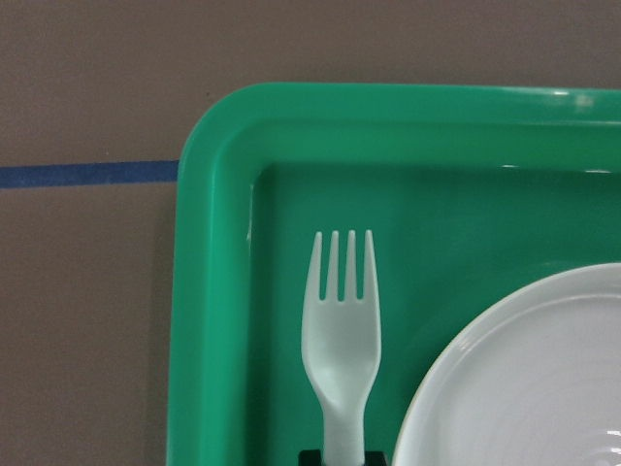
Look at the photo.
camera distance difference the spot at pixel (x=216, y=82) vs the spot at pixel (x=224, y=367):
2.7 centimetres
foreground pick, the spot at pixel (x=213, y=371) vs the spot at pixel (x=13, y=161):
the spot at pixel (x=213, y=371)
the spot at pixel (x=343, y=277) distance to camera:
18.1 centimetres
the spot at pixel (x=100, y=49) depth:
20.8 centimetres
